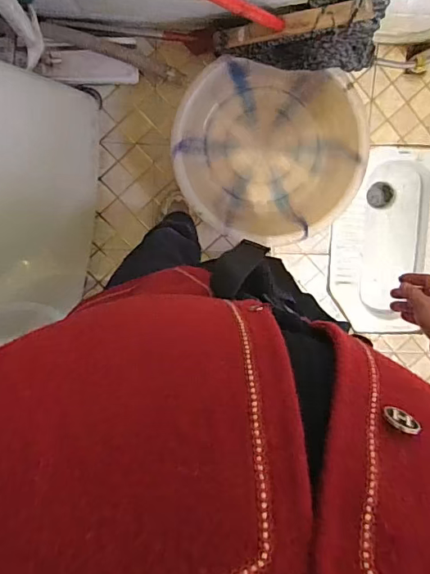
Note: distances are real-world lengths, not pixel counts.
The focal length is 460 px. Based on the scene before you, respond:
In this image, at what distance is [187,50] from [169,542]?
3.763 feet

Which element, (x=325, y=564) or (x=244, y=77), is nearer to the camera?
(x=325, y=564)

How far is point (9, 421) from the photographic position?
0.612 feet

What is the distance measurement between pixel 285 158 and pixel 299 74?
223mm

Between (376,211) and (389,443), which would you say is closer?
(389,443)

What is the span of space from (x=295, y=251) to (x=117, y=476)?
1186 millimetres

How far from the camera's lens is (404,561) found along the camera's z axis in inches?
7.70

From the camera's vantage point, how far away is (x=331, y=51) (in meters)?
0.87

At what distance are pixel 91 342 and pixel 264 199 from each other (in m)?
1.10

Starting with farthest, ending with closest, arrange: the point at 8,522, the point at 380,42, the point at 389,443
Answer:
the point at 380,42, the point at 389,443, the point at 8,522

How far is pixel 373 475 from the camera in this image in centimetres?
21.3

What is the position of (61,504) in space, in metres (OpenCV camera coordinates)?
(-0.055, 0.076, 0.178)

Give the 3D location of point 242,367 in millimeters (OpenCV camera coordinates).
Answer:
(14, 37, 232)

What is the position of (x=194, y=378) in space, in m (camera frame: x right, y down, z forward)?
(-0.010, 0.041, 0.224)

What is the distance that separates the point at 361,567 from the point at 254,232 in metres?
1.03

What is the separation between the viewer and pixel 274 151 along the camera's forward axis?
1.23m

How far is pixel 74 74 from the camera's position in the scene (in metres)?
1.07

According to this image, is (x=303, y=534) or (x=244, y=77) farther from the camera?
(x=244, y=77)

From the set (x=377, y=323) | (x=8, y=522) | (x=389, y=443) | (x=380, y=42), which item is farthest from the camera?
(x=377, y=323)

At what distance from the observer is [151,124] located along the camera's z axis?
118.7 centimetres

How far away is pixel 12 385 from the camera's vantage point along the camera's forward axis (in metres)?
0.20

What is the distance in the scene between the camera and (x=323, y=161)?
1.23 metres

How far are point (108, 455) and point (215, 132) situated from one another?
1.11m
